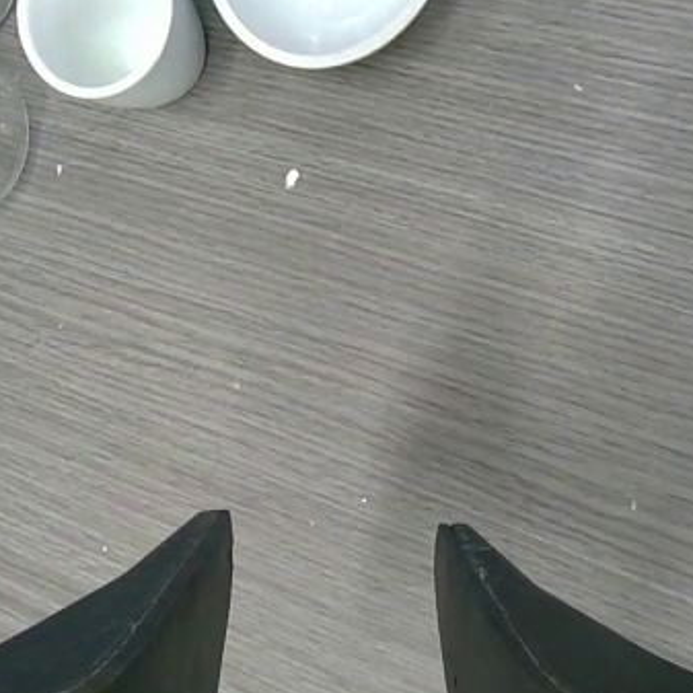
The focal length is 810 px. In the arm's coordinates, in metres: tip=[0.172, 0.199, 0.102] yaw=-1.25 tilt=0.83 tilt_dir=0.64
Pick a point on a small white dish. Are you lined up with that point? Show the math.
Small white dish: at (311, 11)
Where the gripper would land if lowered vertically: (435, 477)
Gap right in the picture ≈ -0.032 m
Gap up in the picture ≈ 0.128 m
Picture right, in the arm's axes = (cos(yaw), sin(yaw)) = (cos(-1.25), sin(-1.25)) = (0.315, -0.949)
Picture up, in the arm's axes = (-sin(yaw), cos(yaw)) = (0.949, 0.315)
Move = gap right · picture right + gap up · picture up = -0.032 · (0.315, -0.949) + 0.128 · (0.949, 0.315) = (0.111, 0.071) m
Goal = tip + move = (0.172, 0.199) + (0.111, 0.071) = (0.283, 0.270) m
Length of the move = √(0.111² + 0.071²) = 0.132 m
Lined up (within 0.02 m)? 0.132 ≥ 0.02, so no
